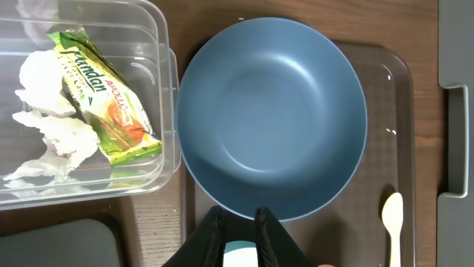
Using the camera axes x right, y down, z forward, what are the x, y, z coordinates of the green-yellow-orange snack wrapper in centimetres?
(-12.6, -3.0, 23.0)

